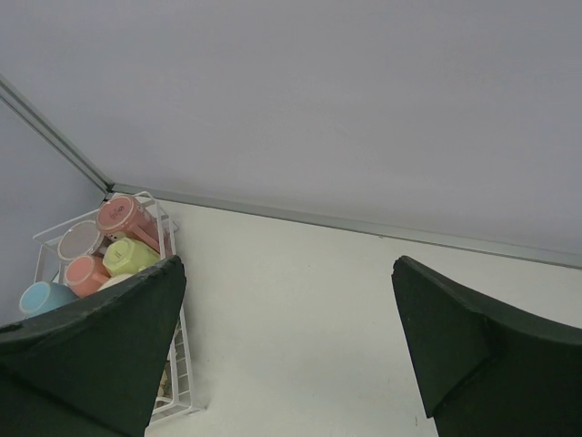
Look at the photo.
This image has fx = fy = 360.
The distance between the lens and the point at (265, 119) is 22.1 in.
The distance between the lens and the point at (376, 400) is 20.4 in.
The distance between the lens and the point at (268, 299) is 25.8 in.
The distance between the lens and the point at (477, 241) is 24.2 in.
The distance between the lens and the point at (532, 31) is 13.1 in.
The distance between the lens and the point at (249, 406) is 21.9 in.
